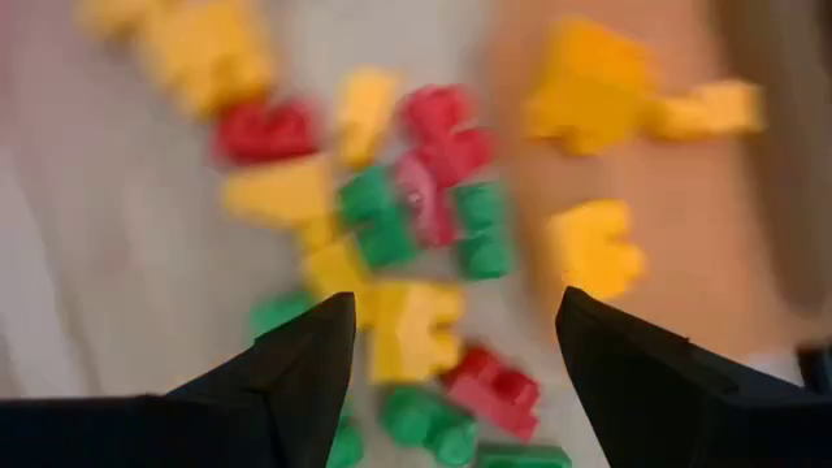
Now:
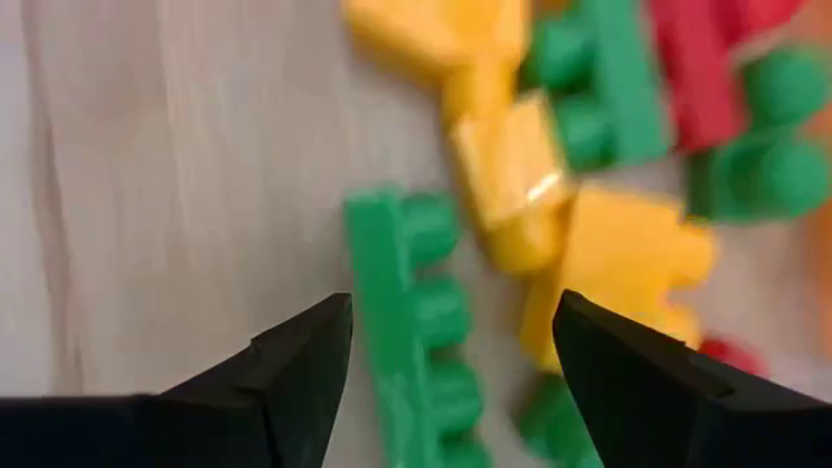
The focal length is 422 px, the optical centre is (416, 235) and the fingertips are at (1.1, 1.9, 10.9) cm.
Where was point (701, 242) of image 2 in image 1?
[451, 298]
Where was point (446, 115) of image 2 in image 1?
[301, 247]
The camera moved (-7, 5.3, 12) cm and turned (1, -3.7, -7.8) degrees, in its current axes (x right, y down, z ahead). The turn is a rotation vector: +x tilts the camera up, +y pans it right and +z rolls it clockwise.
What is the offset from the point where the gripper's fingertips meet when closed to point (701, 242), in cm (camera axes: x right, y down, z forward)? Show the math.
Same point in image 1: (451, 298)
Lens distortion: small
Without the rotation = (451, 298) rotated by (-1, 3.7, 7.8) degrees = (469, 312)
Disparity in x = 469 - 701 = -232 px
Pixels from centre = 469 - 416 = 53 px
Depth = (focal length * move right - pixels from centre * move ahead) / disparity = (422 * (-7) - 53 * 12) / (-232) = (-2954 - 636) / (-232) = -3590 / (-232) = 15.5 cm
Right of the camera = (x - centre x) * depth / focal length = (701 - 416) * 15.5 / 422 = 10.5 cm
Down from the camera = (y - centre y) * depth / focal length = (242 - 235) * 15.5 / 422 = 0.3 cm
Offset = (right, down, depth) - fingertips = (10.5, 0.3, 15.5) - (1.1, 1.9, 10.9) = (9.4, -1.6, 4.6) cm
If I closed now, would that point be between the fingertips? no
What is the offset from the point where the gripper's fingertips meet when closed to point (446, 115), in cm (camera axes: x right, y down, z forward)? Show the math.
Same point in image 1: (301, 247)
Lens distortion: small
Without the rotation = (301, 247) rotated by (-1, 3.7, 7.8) degrees = (329, 240)
Disparity in y = 240 - 115 = 125 px
Pixels from centre = 240 - 235 = 5 px
Depth = (focal length * move down - pixels from centre * move ahead) / disparity = (422 * 5.3 - 5 * 12) / 125 = (2236.6 - 60) / 125 = 2176.6 / 125 = 17.4 cm
Right of the camera = (x - centre x) * depth / focal length = (446 - 416) * 17.4 / 422 = 1.2 cm
Down from the camera = (y - centre y) * depth / focal length = (115 - 235) * 17.4 / 422 = -4.9 cm
Offset = (right, down, depth) - fingertips = (1.2, -4.9, 17.4) - (1.1, 1.9, 10.9) = (0.1, -6.8, 6.5) cm
If I closed now, would that point be between the fingertips? no
